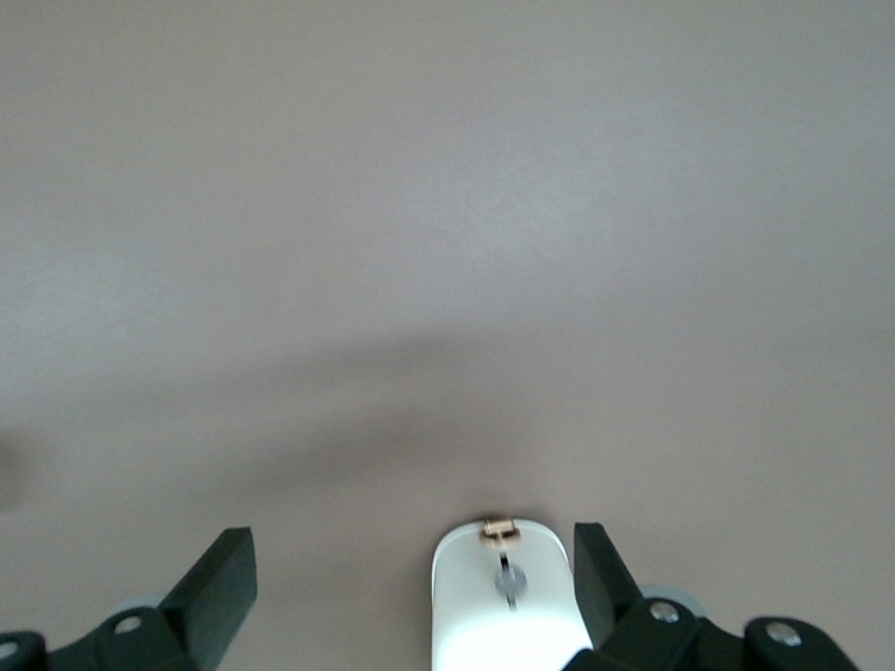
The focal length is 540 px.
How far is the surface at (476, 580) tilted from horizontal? 87°.
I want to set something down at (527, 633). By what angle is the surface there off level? 33°.
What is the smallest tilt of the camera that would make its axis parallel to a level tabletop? 82°.
